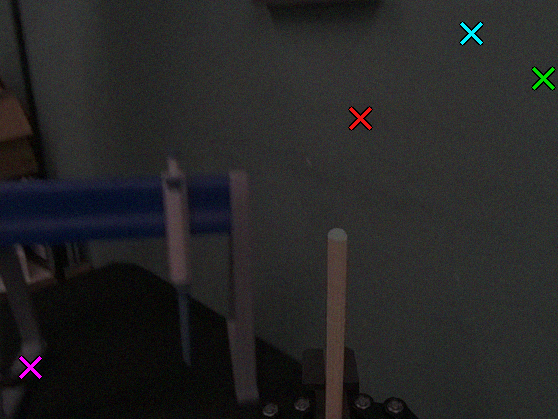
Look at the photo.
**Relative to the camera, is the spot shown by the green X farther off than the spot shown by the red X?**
No.

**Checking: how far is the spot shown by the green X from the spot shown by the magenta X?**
Close to 30.4 in.

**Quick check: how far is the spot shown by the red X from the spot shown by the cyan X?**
Roughly 8.9 in.

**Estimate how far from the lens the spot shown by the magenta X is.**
It's roughly 24.0 in from the lens.

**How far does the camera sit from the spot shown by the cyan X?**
The spot shown by the cyan X sits about 24.8 in away.

